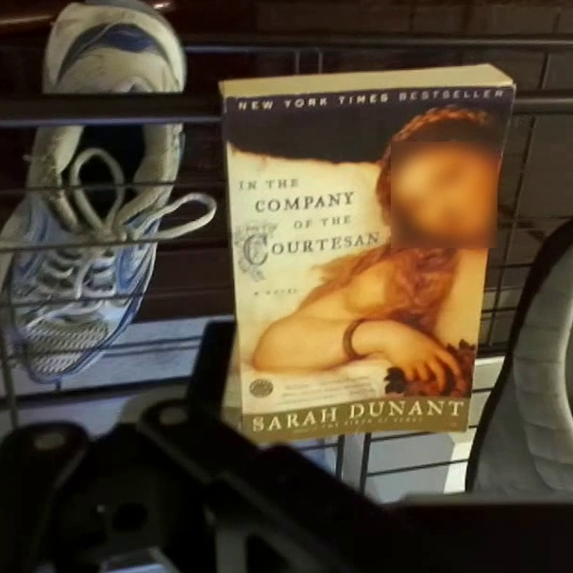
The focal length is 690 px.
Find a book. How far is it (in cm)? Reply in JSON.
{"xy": [366, 148], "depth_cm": 31.6}
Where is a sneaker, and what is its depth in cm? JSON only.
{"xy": [73, 282], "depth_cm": 45.2}
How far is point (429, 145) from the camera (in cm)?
32.2
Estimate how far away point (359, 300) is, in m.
0.358
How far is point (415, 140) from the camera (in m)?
0.319
